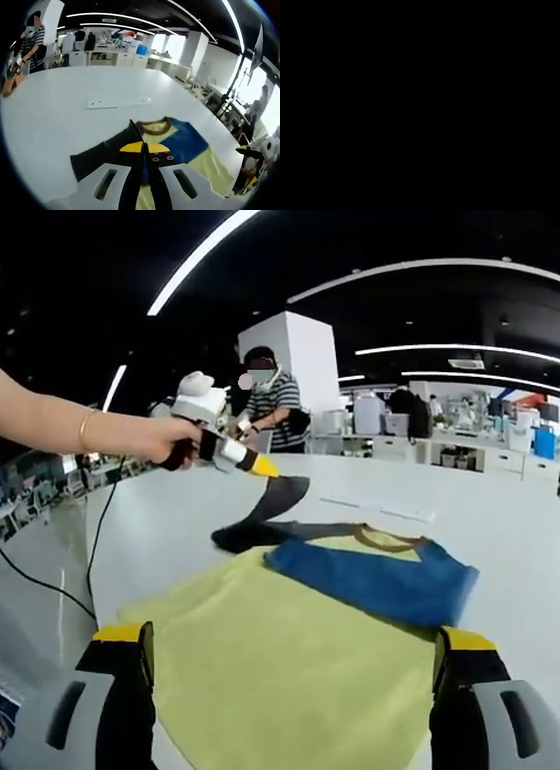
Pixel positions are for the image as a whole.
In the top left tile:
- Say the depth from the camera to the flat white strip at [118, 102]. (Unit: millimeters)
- The camera is 390 millimeters from the flat white strip at [118, 102].
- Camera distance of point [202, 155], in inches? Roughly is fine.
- Depth: 10 inches.
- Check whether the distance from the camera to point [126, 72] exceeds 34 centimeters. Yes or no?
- Yes
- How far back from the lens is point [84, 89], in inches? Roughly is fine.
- 16 inches or so.
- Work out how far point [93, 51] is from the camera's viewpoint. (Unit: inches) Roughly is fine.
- 64 inches.
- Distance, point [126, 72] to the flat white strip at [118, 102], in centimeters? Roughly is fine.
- Straight line: 44 centimeters.
